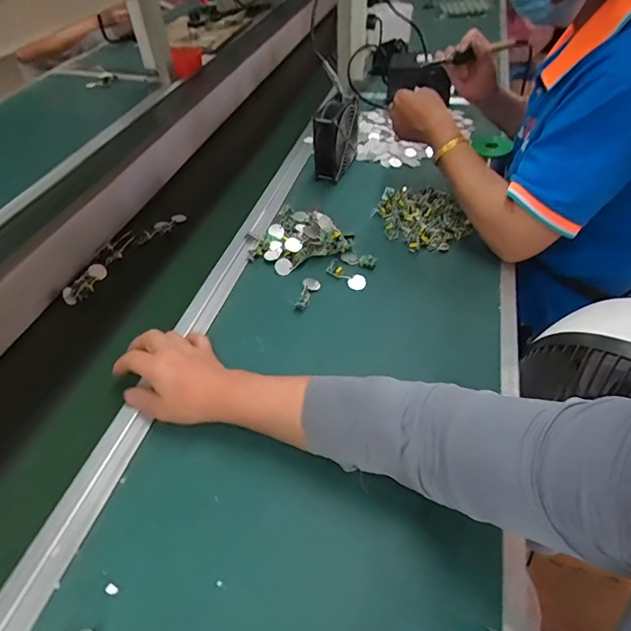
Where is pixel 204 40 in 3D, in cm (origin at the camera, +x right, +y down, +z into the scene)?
(-35.5, -87.9, 142.8)

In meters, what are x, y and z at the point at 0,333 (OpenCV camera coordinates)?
(-0.383, 0.022, 0.542)

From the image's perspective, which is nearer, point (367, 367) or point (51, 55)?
point (367, 367)

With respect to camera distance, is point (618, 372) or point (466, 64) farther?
point (466, 64)

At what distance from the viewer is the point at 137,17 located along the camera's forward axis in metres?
1.117

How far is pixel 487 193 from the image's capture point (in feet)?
2.025

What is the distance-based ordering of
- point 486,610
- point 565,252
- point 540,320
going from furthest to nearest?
1. point 540,320
2. point 565,252
3. point 486,610

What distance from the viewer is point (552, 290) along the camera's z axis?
0.714 meters

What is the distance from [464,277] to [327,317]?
206 millimetres

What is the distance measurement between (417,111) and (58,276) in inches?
22.74

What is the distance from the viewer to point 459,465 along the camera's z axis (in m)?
0.328

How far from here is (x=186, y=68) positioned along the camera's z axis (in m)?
1.368

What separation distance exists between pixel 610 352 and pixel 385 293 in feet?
0.920

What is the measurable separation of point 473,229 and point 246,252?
1.139 feet

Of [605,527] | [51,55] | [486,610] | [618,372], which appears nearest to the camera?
[605,527]

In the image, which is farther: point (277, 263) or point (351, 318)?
point (277, 263)

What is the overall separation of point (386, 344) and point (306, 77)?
0.852m

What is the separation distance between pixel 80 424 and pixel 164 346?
13.1 cm

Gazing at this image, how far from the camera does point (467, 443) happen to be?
334 millimetres

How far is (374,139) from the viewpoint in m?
0.920

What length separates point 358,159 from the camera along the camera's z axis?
0.877 metres

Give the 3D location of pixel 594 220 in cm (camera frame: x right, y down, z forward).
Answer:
(37.1, -12.6, 59.5)

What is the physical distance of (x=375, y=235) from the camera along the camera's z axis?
28.31 inches
